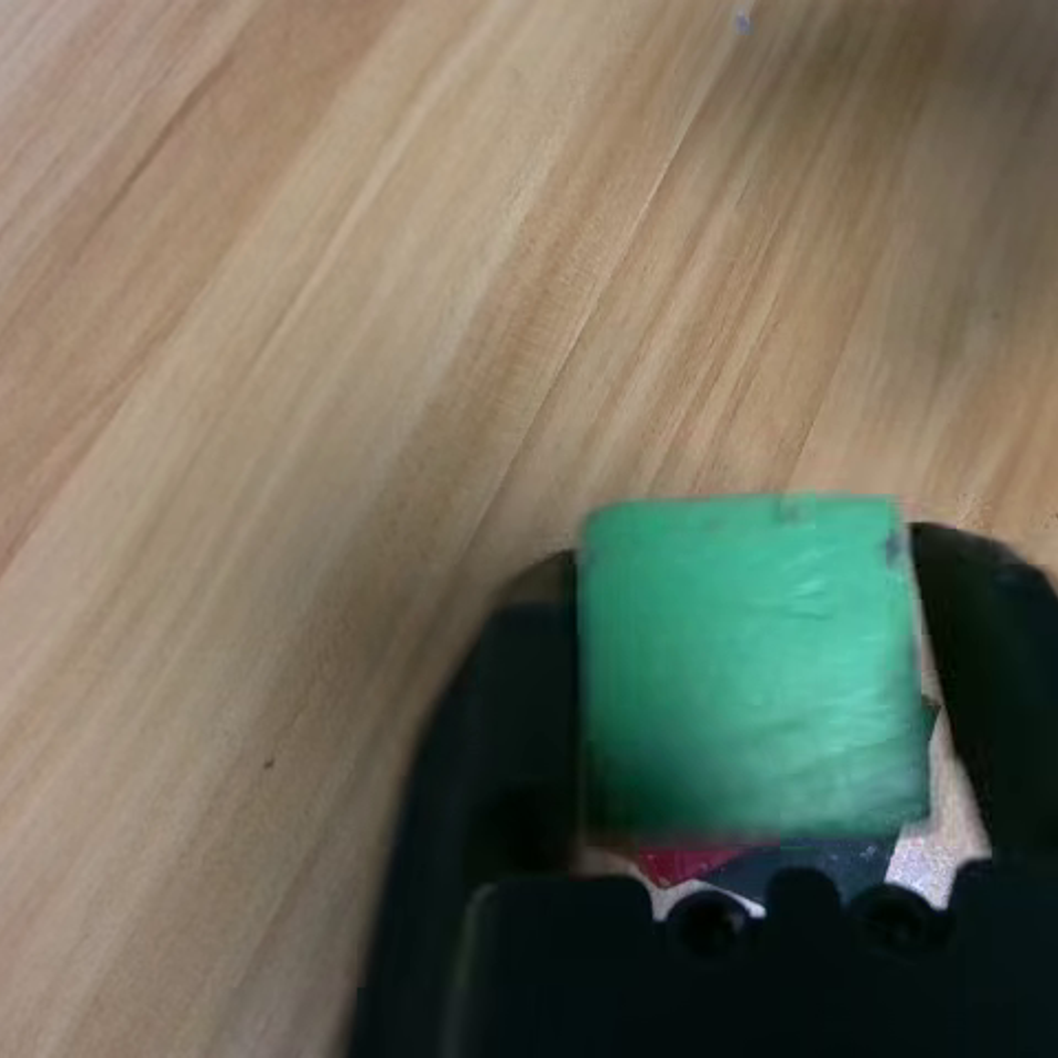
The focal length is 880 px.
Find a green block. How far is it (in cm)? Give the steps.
Location: (754, 704)
Edges: (748, 496), (762, 837)
Span in pixels = √((762 − 748)² + (837 − 496)²) = 341 px
True span ≈ 3.9 cm
Depth = focal length × true span ÷ span in pixels = 880 × 3.9 ÷ 341 = 10.1 cm
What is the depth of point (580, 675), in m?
0.100
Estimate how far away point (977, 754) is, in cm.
9.6
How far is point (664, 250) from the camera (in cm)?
20.8
